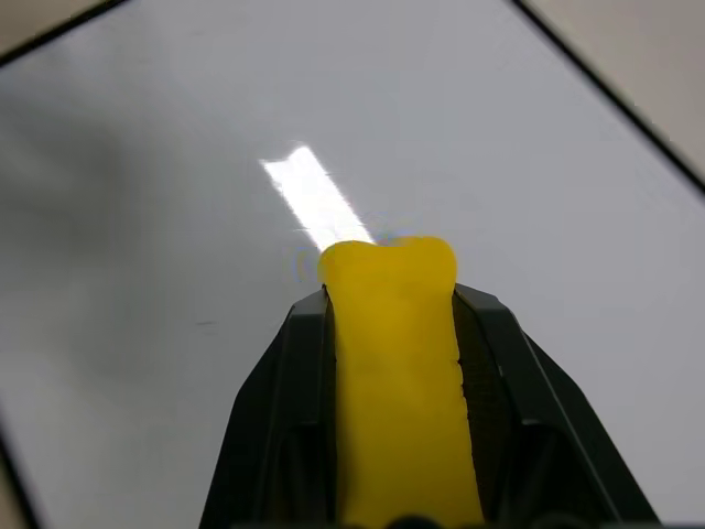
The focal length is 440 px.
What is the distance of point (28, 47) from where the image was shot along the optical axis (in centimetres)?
13.7

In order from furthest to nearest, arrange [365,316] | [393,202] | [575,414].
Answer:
[393,202] → [365,316] → [575,414]

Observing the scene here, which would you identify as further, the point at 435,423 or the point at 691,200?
the point at 691,200

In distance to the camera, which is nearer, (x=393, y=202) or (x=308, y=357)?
(x=308, y=357)

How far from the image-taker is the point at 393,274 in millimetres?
95

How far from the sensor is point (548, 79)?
14.7 cm

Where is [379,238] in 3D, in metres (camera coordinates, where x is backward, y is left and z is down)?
(-0.132, -0.010, -0.008)

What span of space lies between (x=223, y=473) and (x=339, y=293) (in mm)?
43

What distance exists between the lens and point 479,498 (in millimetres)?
74

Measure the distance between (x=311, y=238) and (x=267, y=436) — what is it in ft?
0.253

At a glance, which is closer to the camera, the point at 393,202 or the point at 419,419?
the point at 419,419

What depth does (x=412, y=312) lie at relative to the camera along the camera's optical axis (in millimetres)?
91

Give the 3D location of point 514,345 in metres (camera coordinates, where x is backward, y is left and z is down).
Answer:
(-0.072, -0.028, 0.014)

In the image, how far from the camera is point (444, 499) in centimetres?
7.4

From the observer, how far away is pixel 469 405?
8.0 cm

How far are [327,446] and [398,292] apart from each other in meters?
0.039

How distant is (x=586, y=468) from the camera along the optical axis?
2.25 inches

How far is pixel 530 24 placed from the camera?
152 millimetres

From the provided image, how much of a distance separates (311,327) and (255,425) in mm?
21

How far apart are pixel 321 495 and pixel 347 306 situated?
0.124 feet

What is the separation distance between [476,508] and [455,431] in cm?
1.3

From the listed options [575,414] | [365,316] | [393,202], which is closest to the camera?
[575,414]

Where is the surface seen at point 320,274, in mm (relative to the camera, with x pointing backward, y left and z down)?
(-100, 6, 2)
